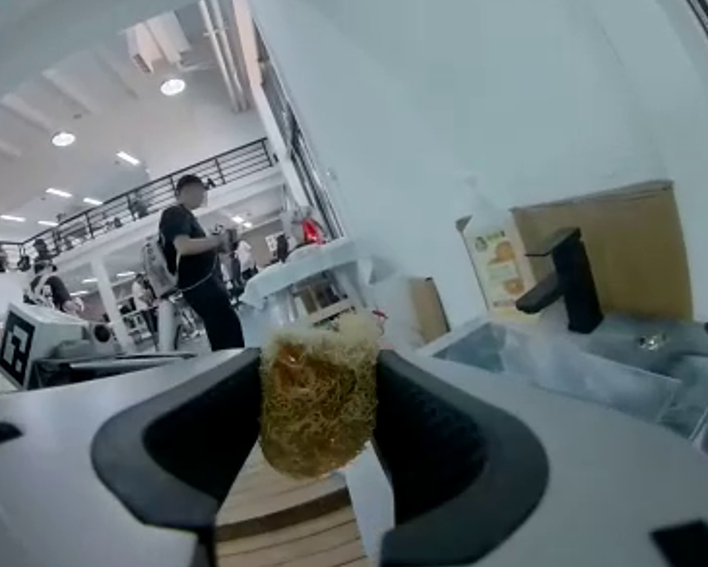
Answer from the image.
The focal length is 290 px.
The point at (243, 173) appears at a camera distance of 539.4 cm.
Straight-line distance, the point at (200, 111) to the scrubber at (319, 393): 634.8 cm.
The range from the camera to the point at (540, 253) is 40.4 cm.
